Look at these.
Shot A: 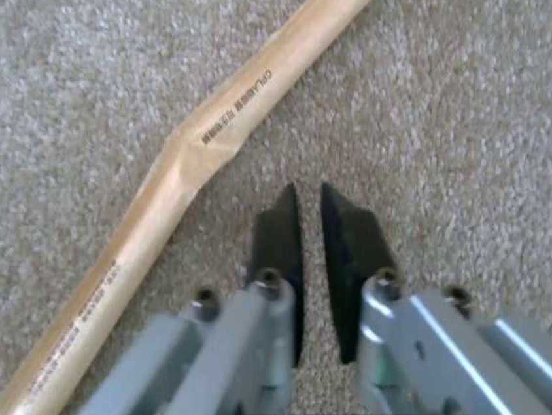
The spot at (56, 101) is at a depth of 13 centimeters.
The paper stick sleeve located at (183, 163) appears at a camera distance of 12 centimeters.
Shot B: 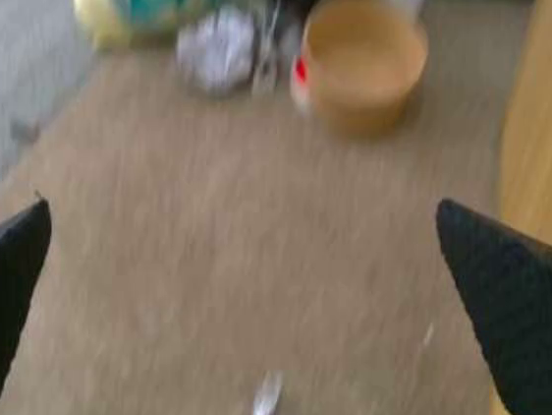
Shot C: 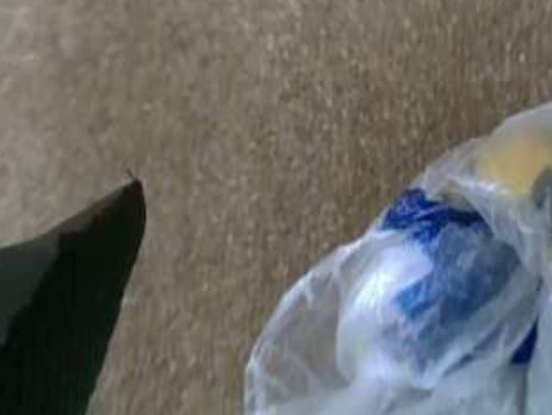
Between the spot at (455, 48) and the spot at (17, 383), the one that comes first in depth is the spot at (17, 383).
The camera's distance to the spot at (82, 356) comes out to 10 centimeters.
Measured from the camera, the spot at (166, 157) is 18 centimeters away.
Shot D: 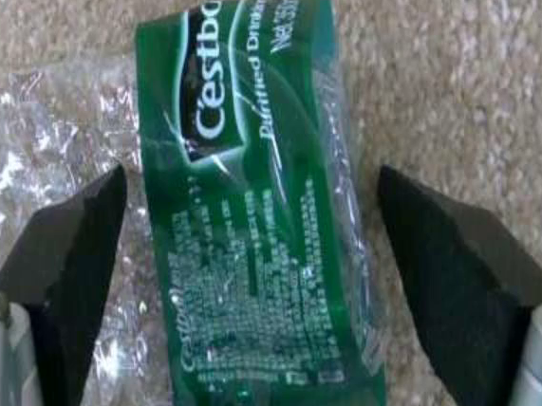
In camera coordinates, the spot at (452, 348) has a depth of 11 centimeters.
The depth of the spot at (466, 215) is 11 centimeters.
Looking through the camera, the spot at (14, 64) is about 13 centimeters away.
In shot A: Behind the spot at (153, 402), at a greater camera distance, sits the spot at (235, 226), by 6 centimeters.
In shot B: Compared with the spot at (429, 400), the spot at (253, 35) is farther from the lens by 27 centimeters.
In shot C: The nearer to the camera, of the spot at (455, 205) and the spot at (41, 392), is the spot at (41, 392).
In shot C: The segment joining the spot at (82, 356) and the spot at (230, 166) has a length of 8 centimeters.
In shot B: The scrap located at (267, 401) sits 38 centimeters from the camera.
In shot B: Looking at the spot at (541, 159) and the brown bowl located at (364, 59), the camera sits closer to the spot at (541, 159).
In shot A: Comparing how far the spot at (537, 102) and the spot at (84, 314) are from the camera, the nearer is the spot at (84, 314).
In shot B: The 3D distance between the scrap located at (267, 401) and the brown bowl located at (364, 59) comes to 36 centimeters.
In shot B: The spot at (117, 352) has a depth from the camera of 41 centimeters.
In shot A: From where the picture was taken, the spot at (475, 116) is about 13 centimeters away.
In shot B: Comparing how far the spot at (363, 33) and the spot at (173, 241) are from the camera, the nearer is the spot at (173, 241).
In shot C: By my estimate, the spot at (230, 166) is 18 centimeters from the camera.
